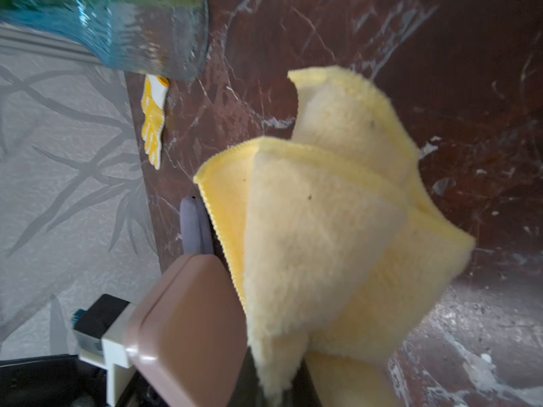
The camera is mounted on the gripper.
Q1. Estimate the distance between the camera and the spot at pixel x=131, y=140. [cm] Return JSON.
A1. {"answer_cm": 70.8}

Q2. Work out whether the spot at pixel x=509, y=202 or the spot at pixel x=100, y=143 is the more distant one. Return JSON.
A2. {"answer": "spot at pixel x=100, y=143"}

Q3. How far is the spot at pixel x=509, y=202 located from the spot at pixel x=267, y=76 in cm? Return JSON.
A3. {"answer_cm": 20.9}

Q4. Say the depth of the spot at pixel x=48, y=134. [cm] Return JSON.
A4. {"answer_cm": 59.2}

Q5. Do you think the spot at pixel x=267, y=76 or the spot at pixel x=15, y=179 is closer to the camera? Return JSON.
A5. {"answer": "spot at pixel x=267, y=76"}

